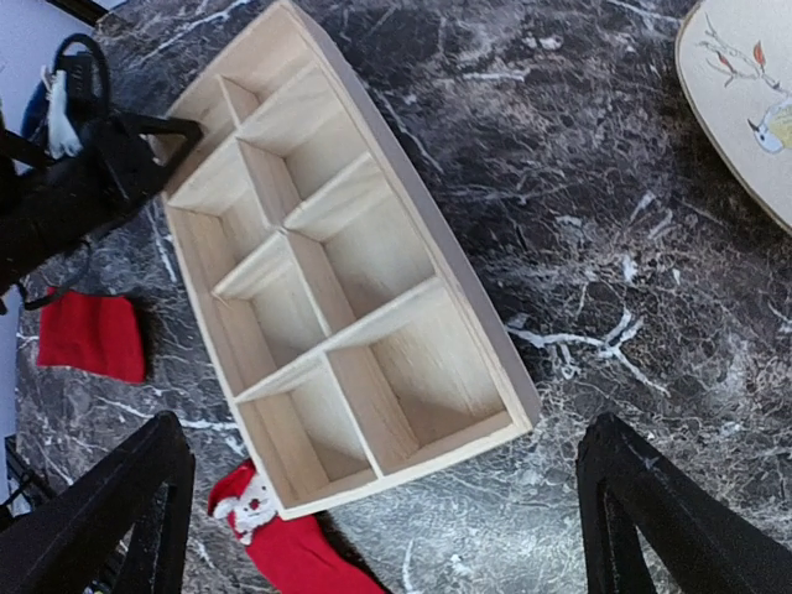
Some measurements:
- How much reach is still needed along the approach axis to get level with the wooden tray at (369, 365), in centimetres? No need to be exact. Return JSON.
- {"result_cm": 13}
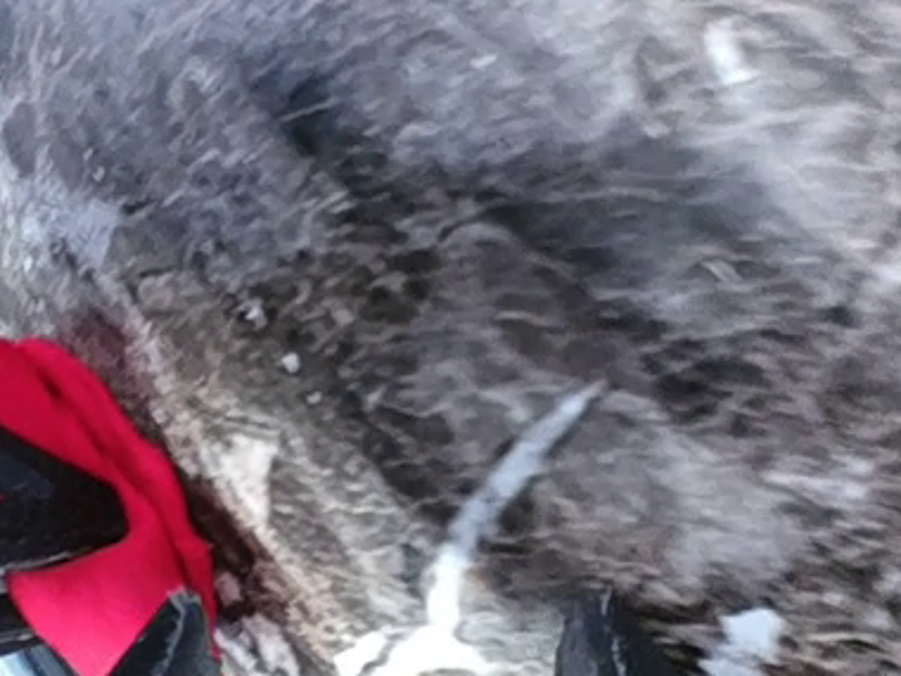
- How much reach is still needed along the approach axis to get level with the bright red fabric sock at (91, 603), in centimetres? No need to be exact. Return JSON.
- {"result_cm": 3}
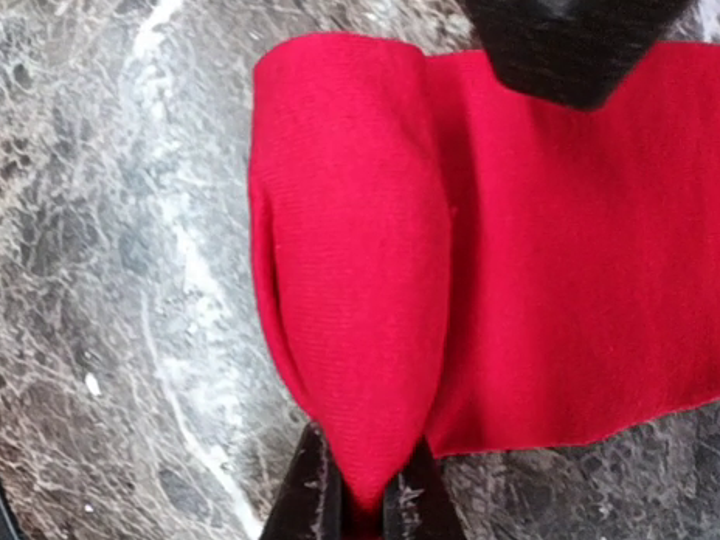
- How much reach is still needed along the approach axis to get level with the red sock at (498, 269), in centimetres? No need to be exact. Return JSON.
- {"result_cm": 3}
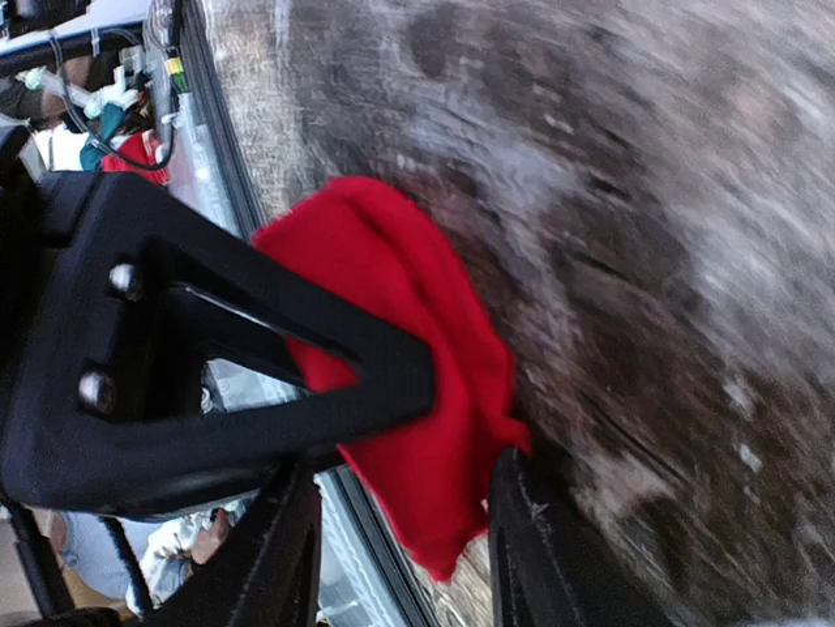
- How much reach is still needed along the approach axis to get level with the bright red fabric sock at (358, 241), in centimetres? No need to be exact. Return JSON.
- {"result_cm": 4}
